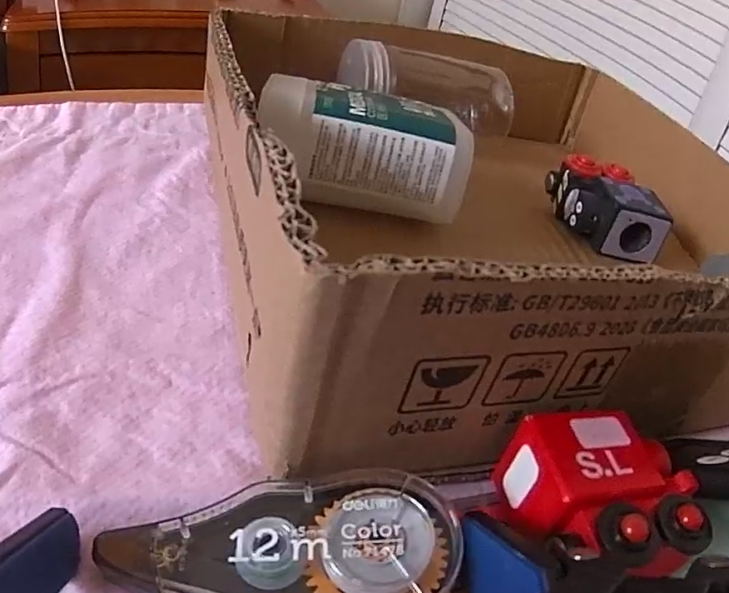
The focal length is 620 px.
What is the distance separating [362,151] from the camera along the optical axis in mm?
226

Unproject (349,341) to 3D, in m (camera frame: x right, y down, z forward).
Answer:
(-0.003, 0.009, 0.128)

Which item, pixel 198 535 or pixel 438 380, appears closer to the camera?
pixel 198 535

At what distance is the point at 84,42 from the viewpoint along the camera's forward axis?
28.48 inches

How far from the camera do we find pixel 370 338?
5.07 inches

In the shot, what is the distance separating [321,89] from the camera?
236 mm

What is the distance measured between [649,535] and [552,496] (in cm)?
2.7

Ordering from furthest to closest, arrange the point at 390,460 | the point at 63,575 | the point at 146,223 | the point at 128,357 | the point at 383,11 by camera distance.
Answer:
1. the point at 383,11
2. the point at 146,223
3. the point at 128,357
4. the point at 390,460
5. the point at 63,575

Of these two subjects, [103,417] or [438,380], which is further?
[103,417]

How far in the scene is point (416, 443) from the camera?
0.161m

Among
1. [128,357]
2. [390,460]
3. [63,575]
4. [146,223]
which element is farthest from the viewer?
[146,223]

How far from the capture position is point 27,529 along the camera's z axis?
0.345 feet

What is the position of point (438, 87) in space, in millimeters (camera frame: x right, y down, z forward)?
(42, -114, 324)

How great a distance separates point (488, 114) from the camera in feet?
1.106

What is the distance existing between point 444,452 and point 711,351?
95 millimetres

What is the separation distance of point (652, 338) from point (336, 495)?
99 mm

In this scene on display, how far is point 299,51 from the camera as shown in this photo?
1.061 feet

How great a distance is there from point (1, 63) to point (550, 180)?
79.1 centimetres

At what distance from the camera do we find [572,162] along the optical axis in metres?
0.289

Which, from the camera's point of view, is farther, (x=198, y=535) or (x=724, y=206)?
(x=724, y=206)

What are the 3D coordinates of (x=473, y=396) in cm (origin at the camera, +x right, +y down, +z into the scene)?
(2.8, 2.4, 15.4)

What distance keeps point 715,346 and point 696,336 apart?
0.049 feet

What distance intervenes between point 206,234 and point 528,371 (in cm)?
15.1
